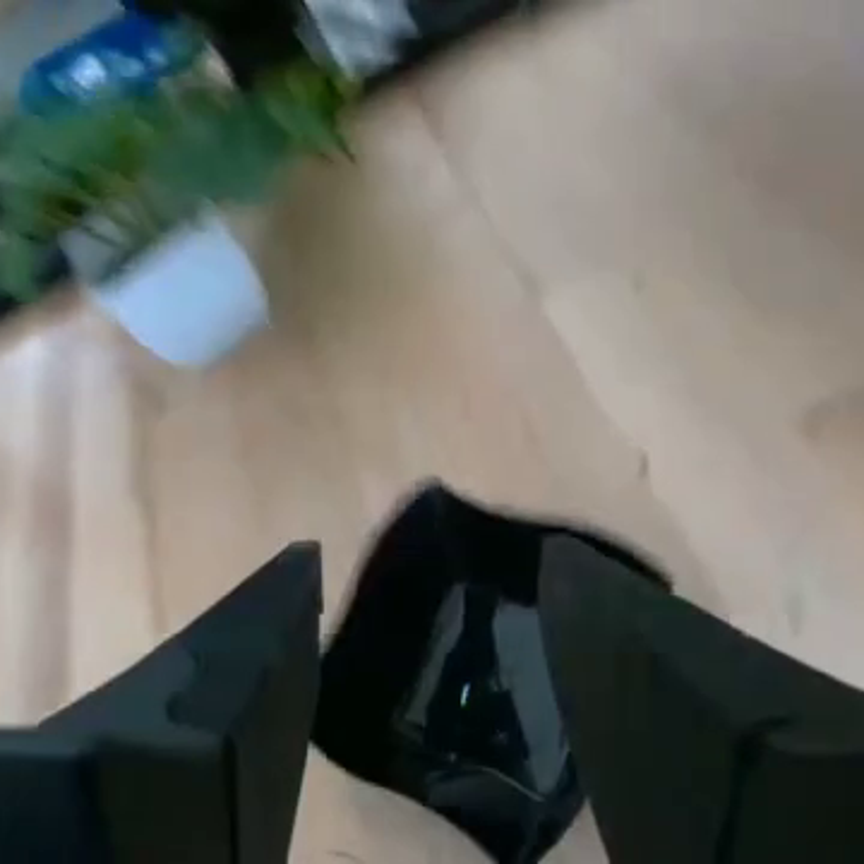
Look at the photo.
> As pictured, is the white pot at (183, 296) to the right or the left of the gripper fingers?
Left.
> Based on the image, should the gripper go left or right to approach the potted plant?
Left.
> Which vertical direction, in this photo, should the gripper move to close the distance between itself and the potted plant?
Up.
